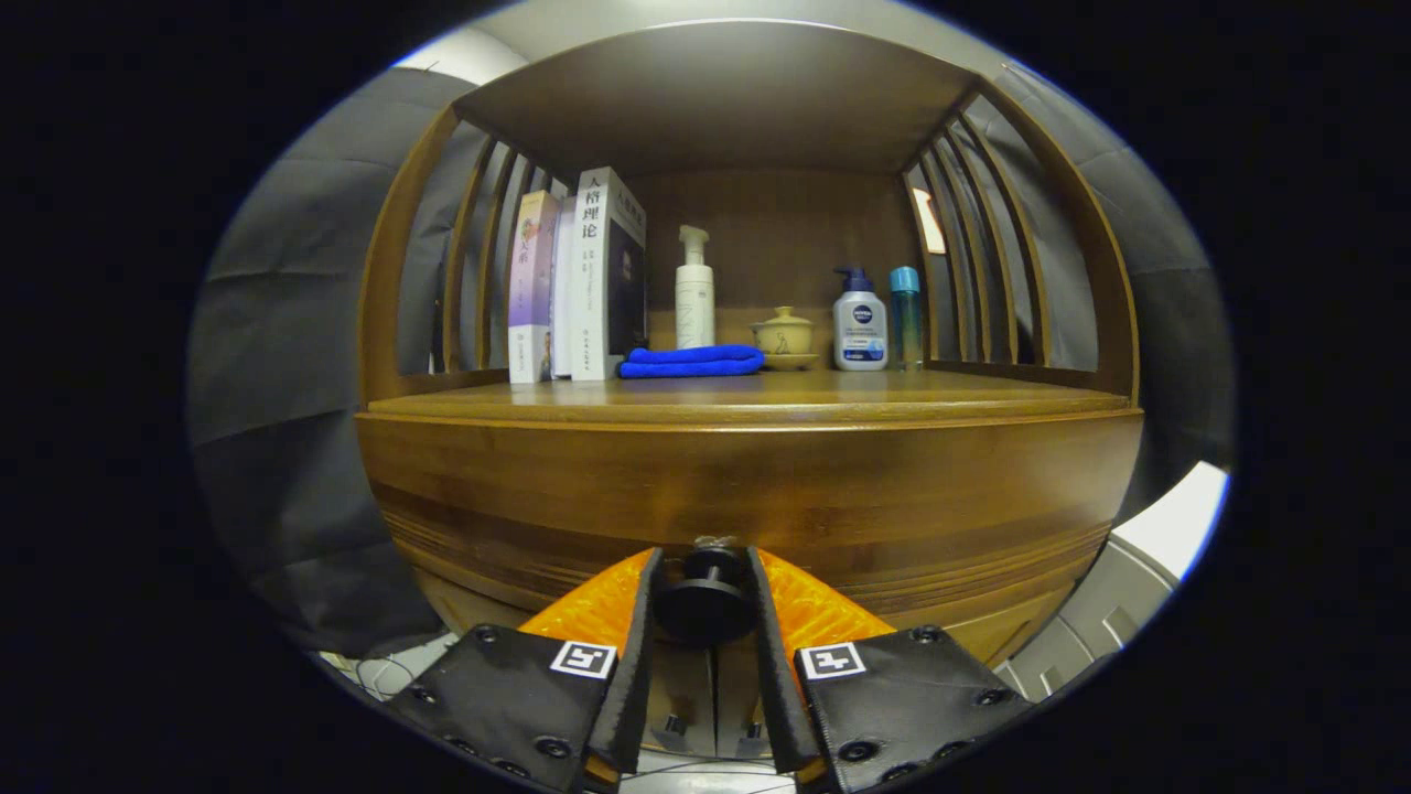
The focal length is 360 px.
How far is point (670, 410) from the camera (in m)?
0.151
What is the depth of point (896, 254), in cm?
42.7
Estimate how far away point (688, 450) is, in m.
0.144
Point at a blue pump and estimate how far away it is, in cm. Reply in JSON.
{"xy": [854, 280], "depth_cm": 37.1}
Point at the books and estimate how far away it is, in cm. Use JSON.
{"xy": [578, 280], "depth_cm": 31.0}
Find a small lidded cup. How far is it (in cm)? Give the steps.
Location: (783, 335)
Endpoints: (755, 343), (813, 335)
Size in the image = sqrt((813 - 755)^2 + (343 - 335)^2) = 59 px
Physical size ≈ 6.7 cm
Depth = focal length * physical size / size in the image = 360 * 6.7 / 59 = 40.9 cm
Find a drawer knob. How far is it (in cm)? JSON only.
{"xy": [706, 600], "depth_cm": 11.4}
